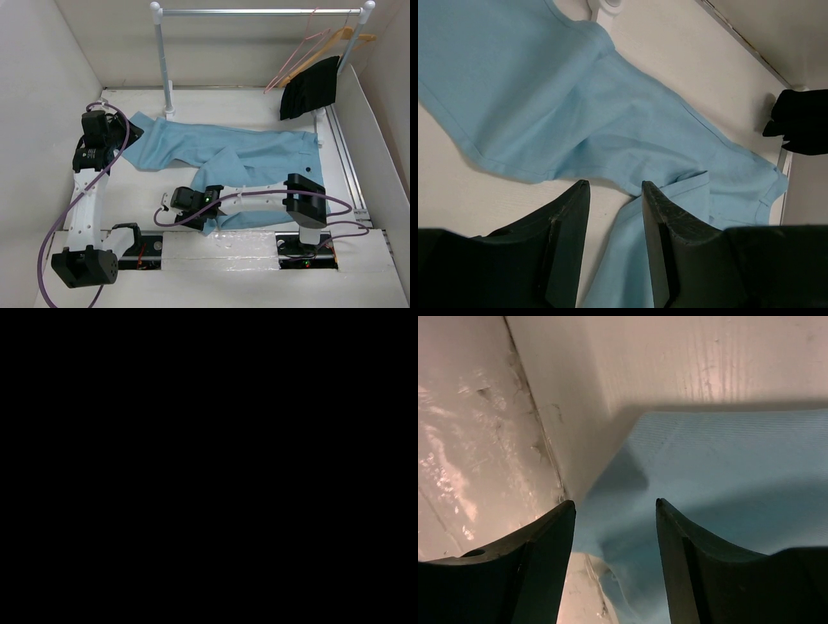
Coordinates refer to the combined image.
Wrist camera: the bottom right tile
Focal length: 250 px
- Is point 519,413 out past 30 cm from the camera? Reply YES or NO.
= NO
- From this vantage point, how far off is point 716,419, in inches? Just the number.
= 6.2
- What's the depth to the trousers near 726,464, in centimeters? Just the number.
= 17.0
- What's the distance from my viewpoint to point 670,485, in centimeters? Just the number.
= 17.9
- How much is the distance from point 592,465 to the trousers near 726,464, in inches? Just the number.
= 3.6
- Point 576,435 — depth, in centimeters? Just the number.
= 16.3
